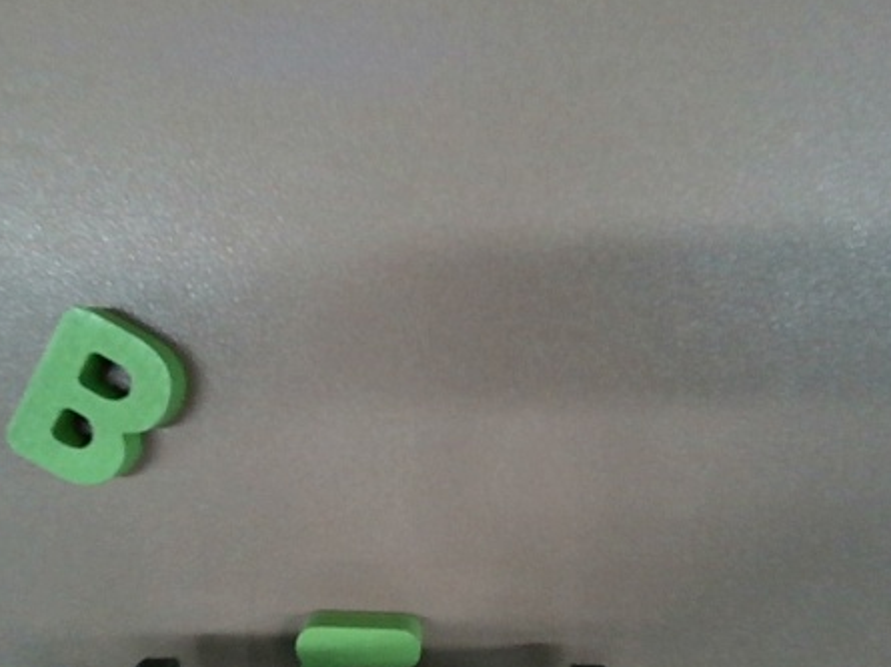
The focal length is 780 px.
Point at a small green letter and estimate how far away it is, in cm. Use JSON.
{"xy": [81, 423], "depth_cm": 15.1}
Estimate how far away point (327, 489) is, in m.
0.153
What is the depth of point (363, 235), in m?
0.146
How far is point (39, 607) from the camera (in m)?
0.158
